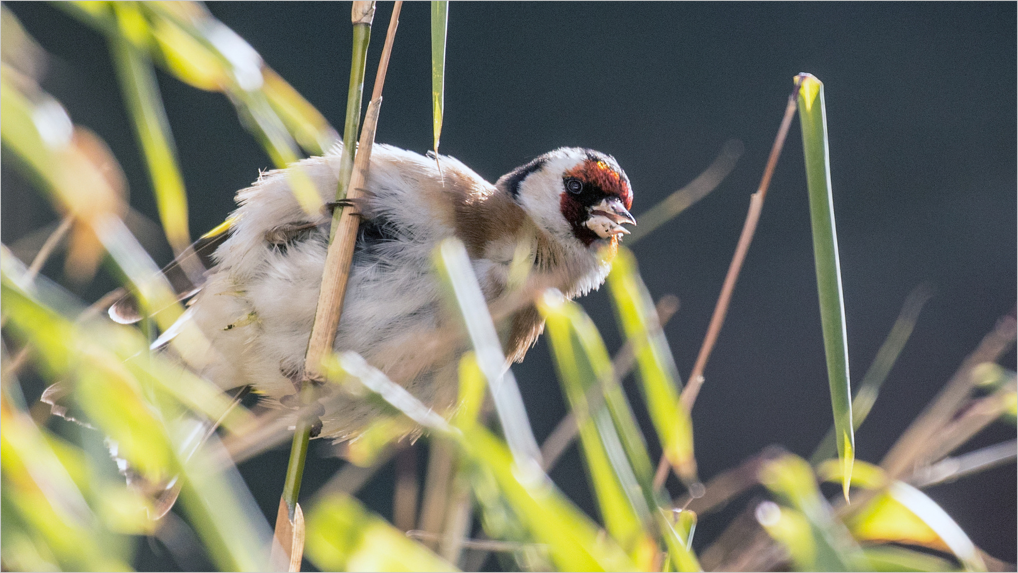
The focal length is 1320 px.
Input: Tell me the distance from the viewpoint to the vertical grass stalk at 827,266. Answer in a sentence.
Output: It's 0.287 m away.
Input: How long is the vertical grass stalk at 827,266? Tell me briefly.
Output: 0.092 m.
